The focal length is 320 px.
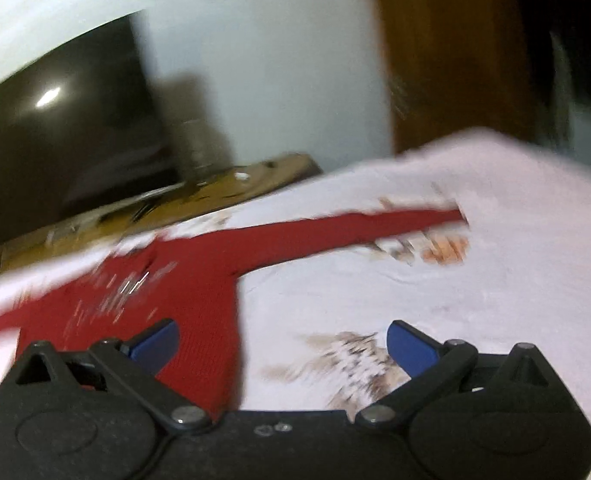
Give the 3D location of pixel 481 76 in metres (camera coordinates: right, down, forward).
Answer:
(0.938, -0.830, 1.277)

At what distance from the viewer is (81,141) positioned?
3.167ft

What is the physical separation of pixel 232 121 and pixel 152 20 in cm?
61.0

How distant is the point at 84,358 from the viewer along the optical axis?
3.11 inches

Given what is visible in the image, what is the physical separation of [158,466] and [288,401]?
0.902 ft

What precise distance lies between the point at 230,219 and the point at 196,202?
0.471 m

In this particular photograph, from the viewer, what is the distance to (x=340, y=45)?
1.269m

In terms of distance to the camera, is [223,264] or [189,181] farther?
[189,181]

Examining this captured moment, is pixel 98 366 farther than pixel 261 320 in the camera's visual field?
No

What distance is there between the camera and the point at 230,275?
1.609 feet

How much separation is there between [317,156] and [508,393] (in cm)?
149.5

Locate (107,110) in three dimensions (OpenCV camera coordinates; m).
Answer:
(-0.669, -0.472, 0.949)

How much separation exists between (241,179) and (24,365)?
1.204 m

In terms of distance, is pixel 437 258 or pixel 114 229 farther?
pixel 114 229

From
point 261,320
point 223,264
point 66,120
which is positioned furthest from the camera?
point 66,120

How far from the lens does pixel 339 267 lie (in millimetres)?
472

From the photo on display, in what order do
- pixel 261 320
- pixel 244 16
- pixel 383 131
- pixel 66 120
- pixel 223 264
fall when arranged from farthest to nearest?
1. pixel 383 131
2. pixel 244 16
3. pixel 66 120
4. pixel 223 264
5. pixel 261 320

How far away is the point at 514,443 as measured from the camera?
41 millimetres

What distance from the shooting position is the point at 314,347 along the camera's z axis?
0.345 meters

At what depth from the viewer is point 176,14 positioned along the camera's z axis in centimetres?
106.5

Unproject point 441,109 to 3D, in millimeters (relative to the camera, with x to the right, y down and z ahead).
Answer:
(690, -620, 1330)

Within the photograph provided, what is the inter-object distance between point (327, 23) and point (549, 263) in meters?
1.338

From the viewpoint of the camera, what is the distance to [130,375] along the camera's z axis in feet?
0.225
